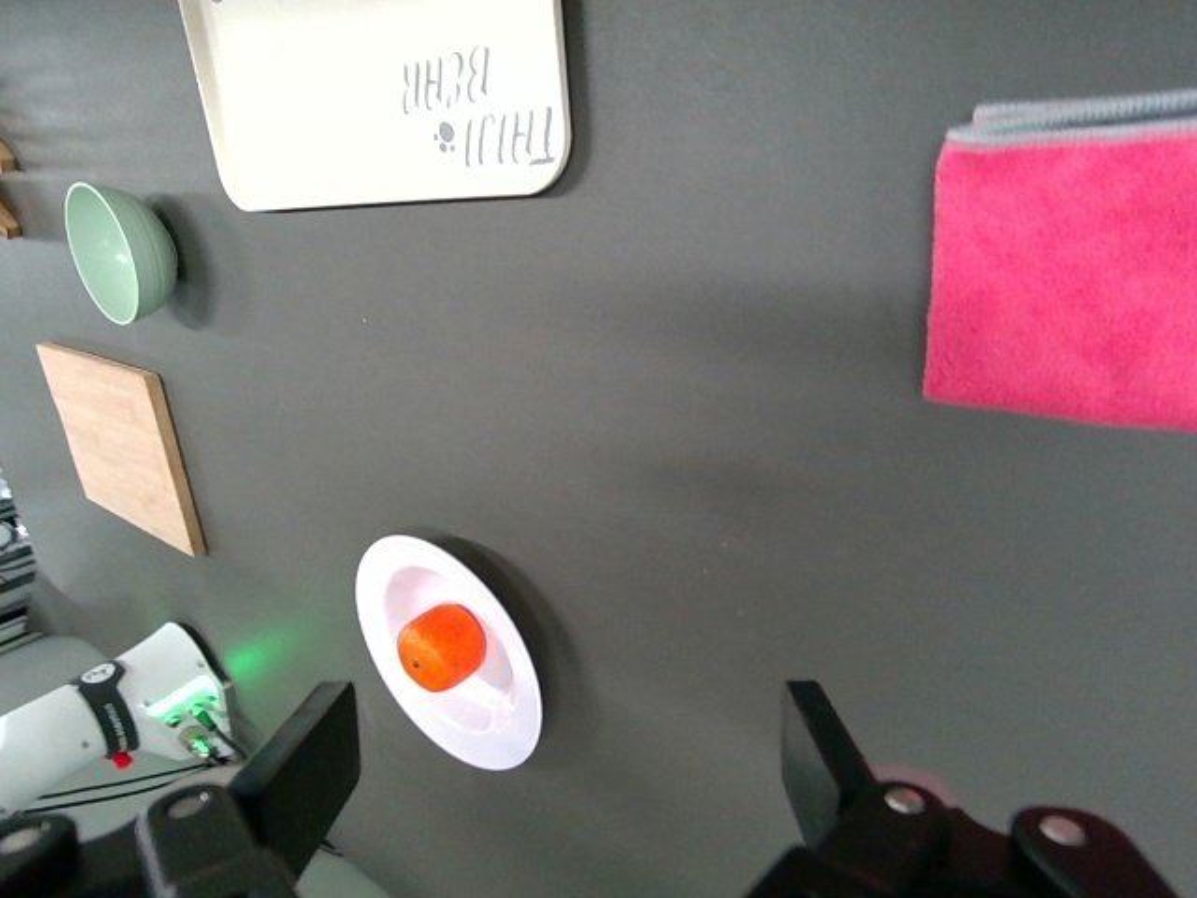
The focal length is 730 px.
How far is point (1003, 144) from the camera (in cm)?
28.4
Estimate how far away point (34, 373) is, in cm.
109.7
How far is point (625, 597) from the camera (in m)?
0.508
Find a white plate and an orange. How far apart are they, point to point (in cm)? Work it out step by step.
White plate: at (483, 721), depth ≈ 62.7 cm
Orange: at (442, 644), depth ≈ 58.2 cm
Gap in the image plane ≈ 8.3 cm
Depth gap = 62.7 − 58.2 = 4.5 cm
Total distance = √(gap in the image plane² + depth gap²) = √(8.3² + 4.5²) = 9.4 cm
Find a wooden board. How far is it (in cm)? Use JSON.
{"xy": [115, 410], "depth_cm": 91.8}
